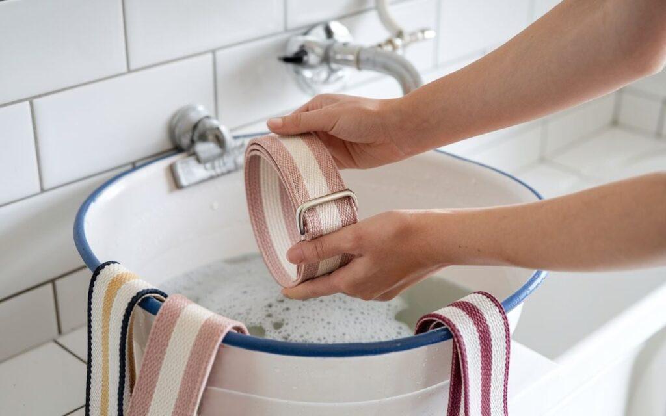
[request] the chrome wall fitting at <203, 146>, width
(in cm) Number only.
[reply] 6.6
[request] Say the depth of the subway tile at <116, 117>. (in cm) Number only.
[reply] 115.1
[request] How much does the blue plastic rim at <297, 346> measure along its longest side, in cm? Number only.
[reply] 32.0
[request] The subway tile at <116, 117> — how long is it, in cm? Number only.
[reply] 18.2
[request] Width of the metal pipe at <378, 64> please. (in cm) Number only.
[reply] 2.3
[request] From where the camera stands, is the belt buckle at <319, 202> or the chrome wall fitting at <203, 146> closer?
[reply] belt buckle
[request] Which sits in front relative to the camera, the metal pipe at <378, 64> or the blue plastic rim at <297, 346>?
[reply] blue plastic rim
